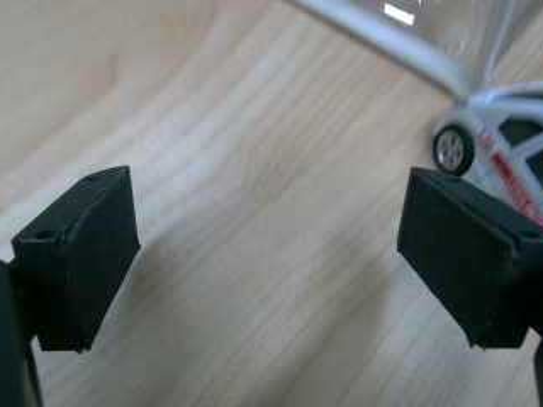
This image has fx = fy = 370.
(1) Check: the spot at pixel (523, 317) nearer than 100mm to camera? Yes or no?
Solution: Yes.
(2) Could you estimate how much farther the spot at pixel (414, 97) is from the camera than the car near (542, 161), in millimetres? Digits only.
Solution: 41
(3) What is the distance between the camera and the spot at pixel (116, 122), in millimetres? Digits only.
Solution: 124
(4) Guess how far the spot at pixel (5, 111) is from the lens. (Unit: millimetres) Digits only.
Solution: 120
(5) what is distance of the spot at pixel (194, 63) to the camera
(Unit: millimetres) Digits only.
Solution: 139
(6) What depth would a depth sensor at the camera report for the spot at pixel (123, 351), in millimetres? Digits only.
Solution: 95
